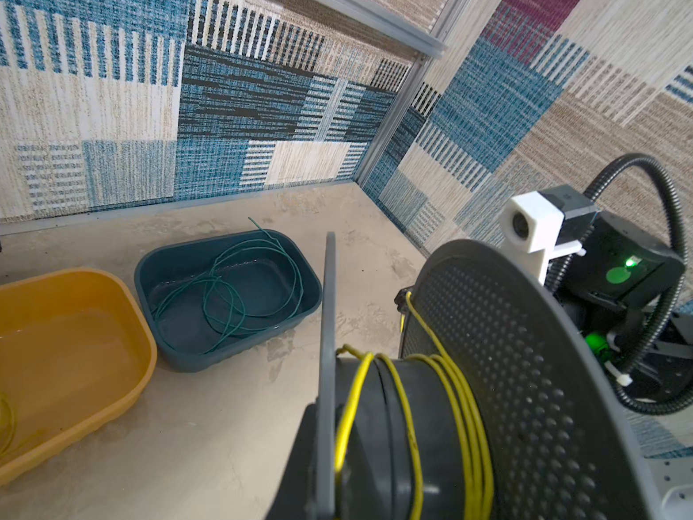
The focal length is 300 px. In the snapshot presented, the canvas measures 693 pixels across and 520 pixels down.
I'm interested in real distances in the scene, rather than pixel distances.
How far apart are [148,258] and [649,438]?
0.997 meters

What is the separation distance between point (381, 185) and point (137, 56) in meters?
0.681

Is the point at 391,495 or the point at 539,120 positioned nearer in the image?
the point at 391,495

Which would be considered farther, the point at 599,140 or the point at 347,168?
the point at 347,168

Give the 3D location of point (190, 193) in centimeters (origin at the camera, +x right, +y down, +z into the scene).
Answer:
(-31.5, -12.5, 57.8)

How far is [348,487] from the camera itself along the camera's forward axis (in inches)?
2.52

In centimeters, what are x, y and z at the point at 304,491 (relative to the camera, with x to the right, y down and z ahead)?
(-0.9, 4.5, 6.3)

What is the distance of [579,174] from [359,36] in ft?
1.678

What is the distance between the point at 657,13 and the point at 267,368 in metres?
0.813

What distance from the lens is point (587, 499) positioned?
0.234 feet

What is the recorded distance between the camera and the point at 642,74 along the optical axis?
0.531 m

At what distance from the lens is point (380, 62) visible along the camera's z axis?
2.205ft

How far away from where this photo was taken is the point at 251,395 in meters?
0.395

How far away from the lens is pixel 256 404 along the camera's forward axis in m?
0.391

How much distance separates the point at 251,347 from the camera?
43.5cm

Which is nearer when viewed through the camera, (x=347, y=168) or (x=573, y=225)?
(x=573, y=225)

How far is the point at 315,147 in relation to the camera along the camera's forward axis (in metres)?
0.737
